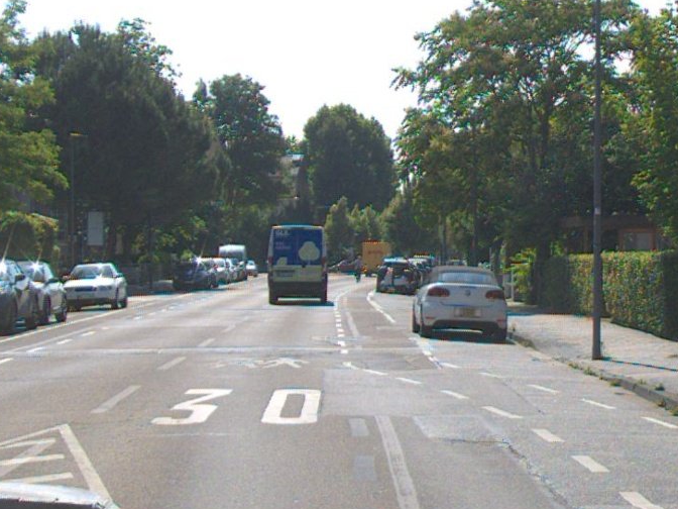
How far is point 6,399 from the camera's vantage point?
20146mm

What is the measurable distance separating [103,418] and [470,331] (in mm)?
15993

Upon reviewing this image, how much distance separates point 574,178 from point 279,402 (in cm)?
3043

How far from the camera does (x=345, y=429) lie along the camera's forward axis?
51.4 feet

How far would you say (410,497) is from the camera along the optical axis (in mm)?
11116

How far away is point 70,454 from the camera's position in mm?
14037

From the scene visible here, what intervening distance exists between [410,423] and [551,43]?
3618 cm

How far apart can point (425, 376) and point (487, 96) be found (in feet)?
107

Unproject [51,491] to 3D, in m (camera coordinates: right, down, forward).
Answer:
(-1.98, 1.58, 11.70)

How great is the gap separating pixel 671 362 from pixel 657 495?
14475 millimetres

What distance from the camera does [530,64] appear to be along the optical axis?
5003 centimetres

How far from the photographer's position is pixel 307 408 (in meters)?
17.9

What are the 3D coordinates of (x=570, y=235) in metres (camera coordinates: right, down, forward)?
(6.82, -0.53, 47.70)

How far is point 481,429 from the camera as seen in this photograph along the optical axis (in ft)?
51.4

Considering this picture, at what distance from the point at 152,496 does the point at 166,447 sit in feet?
9.47

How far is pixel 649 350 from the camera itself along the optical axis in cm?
2800

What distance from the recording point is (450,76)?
165 feet

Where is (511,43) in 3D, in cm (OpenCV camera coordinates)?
(536, -628, 5066)
